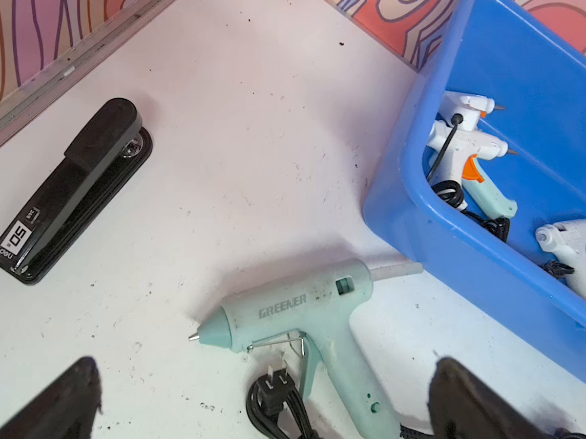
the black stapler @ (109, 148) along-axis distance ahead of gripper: 190mm
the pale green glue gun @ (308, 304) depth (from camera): 293mm
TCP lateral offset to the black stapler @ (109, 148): left by 121mm
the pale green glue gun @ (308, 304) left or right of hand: right
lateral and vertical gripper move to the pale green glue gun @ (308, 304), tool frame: right by 38mm and down by 131mm
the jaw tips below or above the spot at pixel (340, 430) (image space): above
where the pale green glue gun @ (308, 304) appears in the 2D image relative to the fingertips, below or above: above
